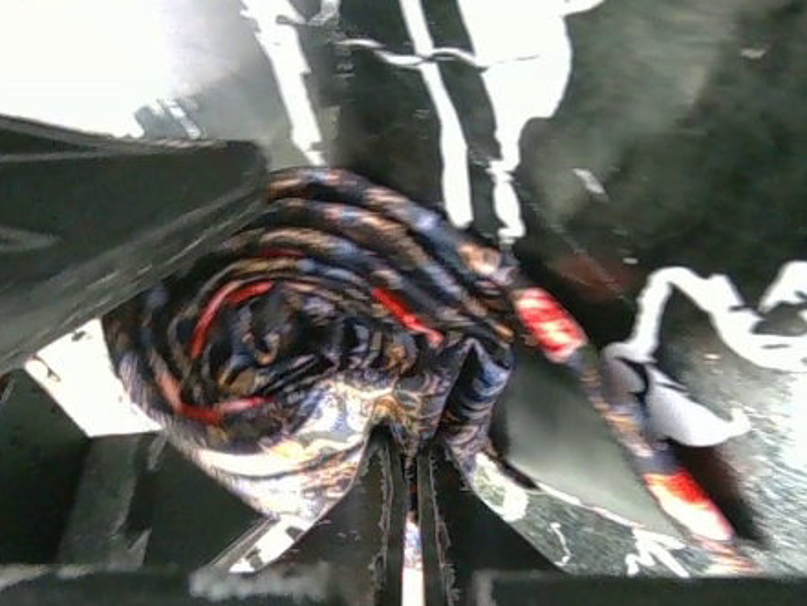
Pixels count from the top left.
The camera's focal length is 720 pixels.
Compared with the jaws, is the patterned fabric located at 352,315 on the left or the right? Left
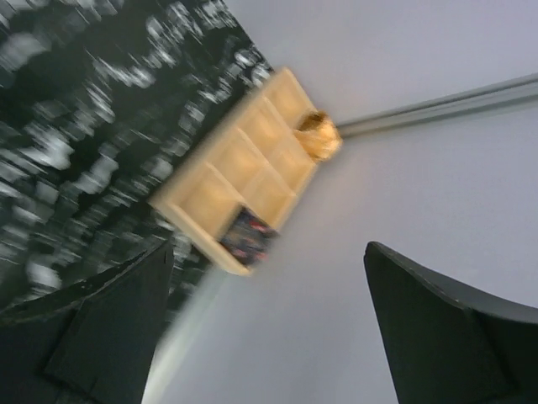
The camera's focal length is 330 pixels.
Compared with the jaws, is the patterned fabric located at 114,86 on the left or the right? Left
